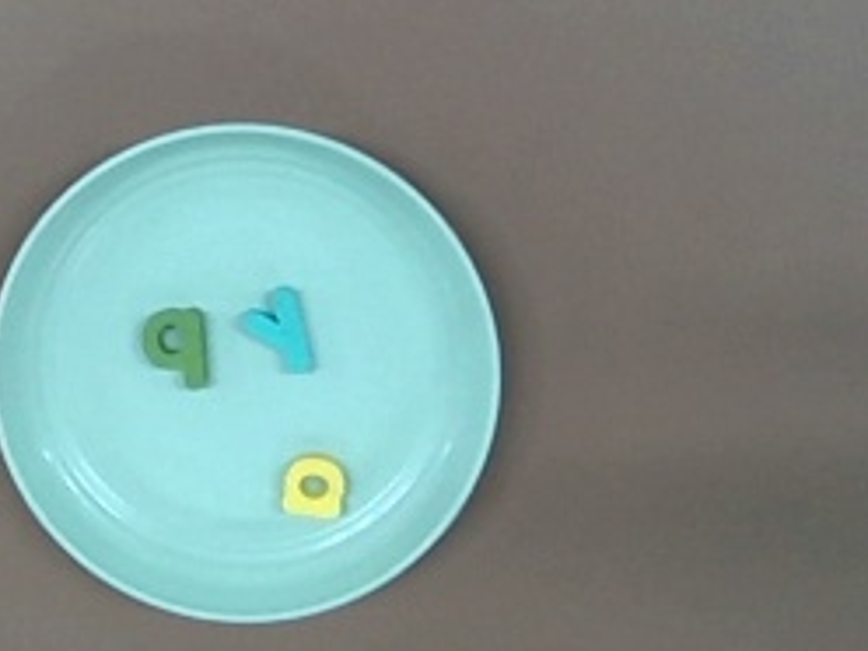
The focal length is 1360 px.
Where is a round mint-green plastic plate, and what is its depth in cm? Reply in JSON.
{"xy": [365, 369], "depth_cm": 54.4}
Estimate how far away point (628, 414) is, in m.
0.548
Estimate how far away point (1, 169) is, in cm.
54.3
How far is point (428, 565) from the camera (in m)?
0.560
